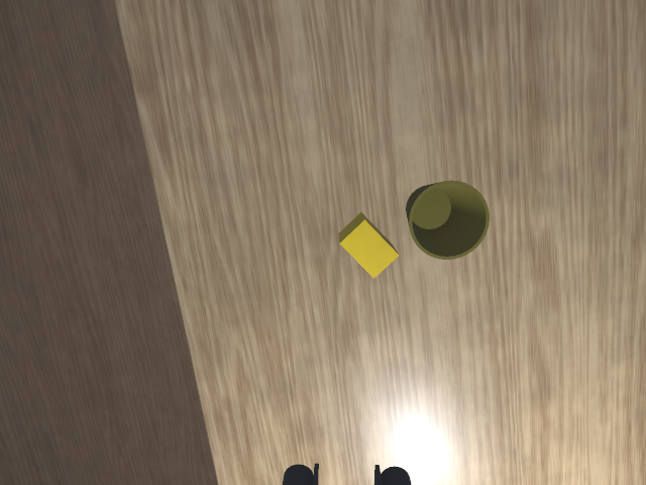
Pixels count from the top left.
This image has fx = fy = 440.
Query: I need to know if the cup at (447, 218) is closer than 0.61 m to the camera. Yes or no?
Result: Yes.
Query: Estimate how far from the lens the block at (367, 246) is.
Result: 0.437 m.
Query: I want the one farther from the camera, the spot at pixel (590, 160) or the spot at pixel (281, 415).
Result: The spot at pixel (281, 415).
Query: Based on this photo, what's the distance between the spot at pixel (282, 262) and the cup at (447, 218)?
Result: 0.187 m.
Query: Compare the depth of the spot at pixel (143, 312) and the spot at pixel (544, 179). Which is farther?
Result: The spot at pixel (143, 312).
